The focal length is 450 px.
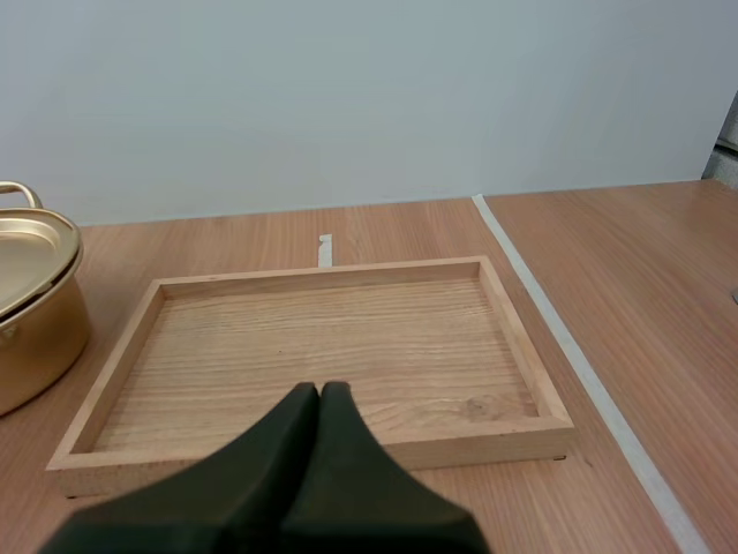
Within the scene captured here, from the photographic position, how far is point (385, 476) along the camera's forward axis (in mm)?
68

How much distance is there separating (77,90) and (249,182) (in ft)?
0.54

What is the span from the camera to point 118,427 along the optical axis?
0.820 feet

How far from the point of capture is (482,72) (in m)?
0.41

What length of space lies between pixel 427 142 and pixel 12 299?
14.04 inches

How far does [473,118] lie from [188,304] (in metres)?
0.31

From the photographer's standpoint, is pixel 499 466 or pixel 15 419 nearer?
pixel 499 466

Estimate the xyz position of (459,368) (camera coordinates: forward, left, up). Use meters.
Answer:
(0.275, -0.054, -0.054)

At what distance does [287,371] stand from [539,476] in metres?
0.15

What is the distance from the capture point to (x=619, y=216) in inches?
17.19

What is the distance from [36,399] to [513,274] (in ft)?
1.15

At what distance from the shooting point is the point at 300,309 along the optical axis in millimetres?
327

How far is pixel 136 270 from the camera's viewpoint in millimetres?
397

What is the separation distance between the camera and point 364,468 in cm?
7.1

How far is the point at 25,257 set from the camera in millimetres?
287

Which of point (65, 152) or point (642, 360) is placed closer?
point (642, 360)

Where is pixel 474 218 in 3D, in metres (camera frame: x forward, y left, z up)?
(0.445, -0.102, 0.063)

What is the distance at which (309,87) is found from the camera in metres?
0.41

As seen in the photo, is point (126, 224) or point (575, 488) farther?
point (126, 224)

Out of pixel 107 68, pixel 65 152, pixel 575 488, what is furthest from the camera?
pixel 65 152

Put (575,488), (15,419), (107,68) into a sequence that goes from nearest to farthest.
(575,488) < (15,419) < (107,68)

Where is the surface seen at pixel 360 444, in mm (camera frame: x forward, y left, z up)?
(82, 2, -30)

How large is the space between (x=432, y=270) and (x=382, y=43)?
20.9 cm
